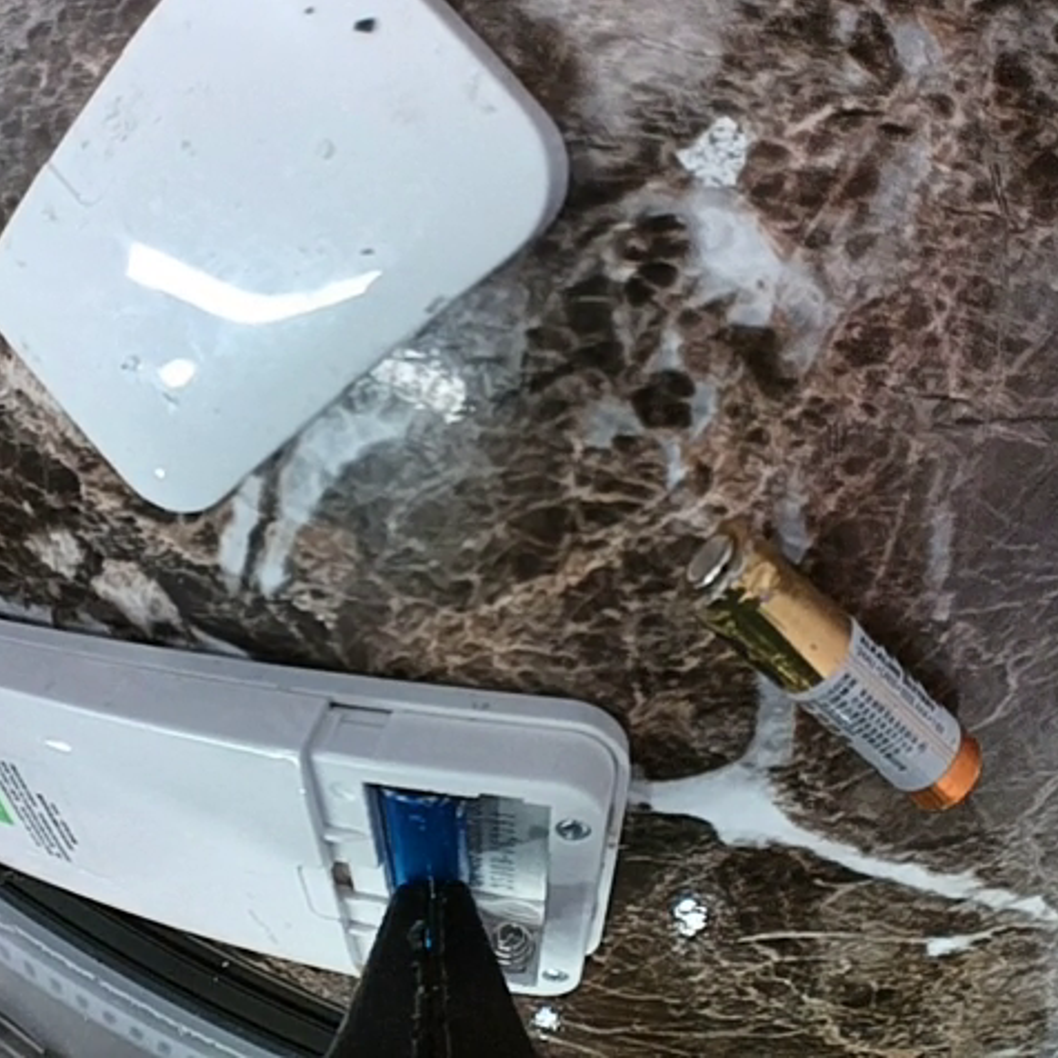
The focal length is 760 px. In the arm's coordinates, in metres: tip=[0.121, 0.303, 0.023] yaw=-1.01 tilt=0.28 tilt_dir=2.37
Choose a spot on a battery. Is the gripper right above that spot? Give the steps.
Battery: at (756, 601)
Where the gripper would land: (455, 838)
Error right in the image: about 0.030 m
Error up in the image: about 0.055 m
Image right, in the arm's axes = (cos(yaw), sin(yaw)) = (cos(-1.01), sin(-1.01)) = (0.532, -0.847)
Image up, in the arm's axes = (-sin(yaw), cos(yaw)) = (0.847, 0.532)
Move = error right * image right + error up * image up = 0.030 * (0.532, -0.847) + 0.055 * (0.847, 0.532) = (0.063, 0.004) m
New position = tip + move = (0.121, 0.303) + (0.063, 0.004) = (0.184, 0.307) m
Length of the move = sqrt(0.063^2 + 0.004^2) = 0.063 m
Lined up (within 0.02 m)? 0.063 >= 0.02, so no
